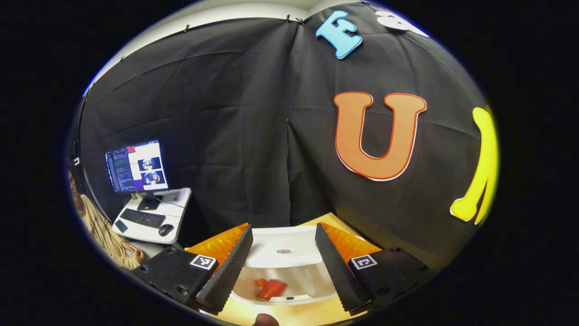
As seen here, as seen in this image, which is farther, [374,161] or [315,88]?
[315,88]

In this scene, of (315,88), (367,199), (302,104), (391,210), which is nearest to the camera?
(391,210)

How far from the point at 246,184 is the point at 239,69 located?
718 mm

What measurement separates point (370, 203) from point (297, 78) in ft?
2.186

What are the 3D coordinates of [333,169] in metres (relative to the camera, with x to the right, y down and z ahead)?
(0.169, 0.010, 0.510)

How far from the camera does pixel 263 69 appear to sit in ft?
1.844

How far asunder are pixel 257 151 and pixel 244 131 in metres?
0.134

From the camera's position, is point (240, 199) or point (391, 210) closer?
point (391, 210)

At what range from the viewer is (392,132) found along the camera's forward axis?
0.976ft

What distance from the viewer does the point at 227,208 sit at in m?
0.844

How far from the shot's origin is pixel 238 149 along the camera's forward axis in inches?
27.89

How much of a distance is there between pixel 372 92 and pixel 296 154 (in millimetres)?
470

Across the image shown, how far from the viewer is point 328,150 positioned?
51.7 cm

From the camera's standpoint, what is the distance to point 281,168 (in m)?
0.785

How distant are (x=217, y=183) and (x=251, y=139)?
35.5 cm

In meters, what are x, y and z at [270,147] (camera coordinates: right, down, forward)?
(-0.088, -0.110, 0.731)

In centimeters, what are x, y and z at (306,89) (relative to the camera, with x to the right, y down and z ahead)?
(8.1, -38.5, 54.7)

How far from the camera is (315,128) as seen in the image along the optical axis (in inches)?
21.66

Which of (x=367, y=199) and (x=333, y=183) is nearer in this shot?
(x=367, y=199)

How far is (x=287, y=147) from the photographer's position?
29.33 inches

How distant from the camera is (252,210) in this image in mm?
870

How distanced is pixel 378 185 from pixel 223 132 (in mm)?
713

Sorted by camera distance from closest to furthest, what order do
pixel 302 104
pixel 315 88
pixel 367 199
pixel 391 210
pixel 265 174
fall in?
pixel 391 210, pixel 367 199, pixel 315 88, pixel 302 104, pixel 265 174
